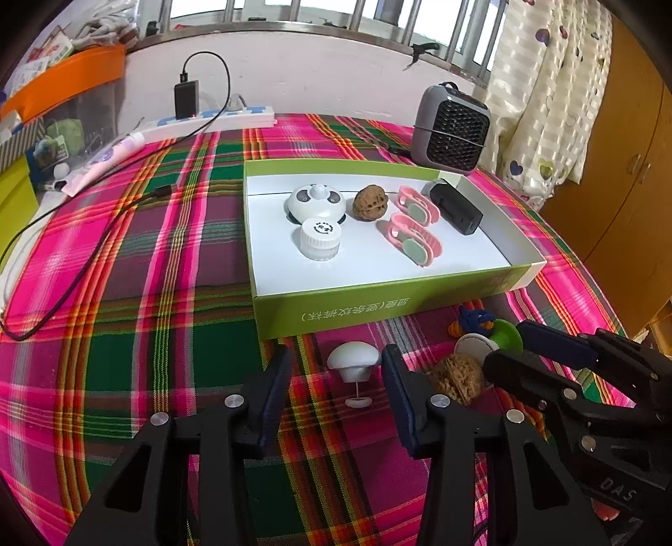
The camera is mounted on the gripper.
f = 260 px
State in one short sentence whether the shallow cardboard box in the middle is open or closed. The box is open.
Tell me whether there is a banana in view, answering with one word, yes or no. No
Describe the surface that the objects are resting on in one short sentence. The objects are on a table covered with a colorful plaid cloth.
So how far away from us is the panda-faced case at (315,201) in this picture? As far as I can tell, the panda-faced case at (315,201) is 7.4 inches from the camera.
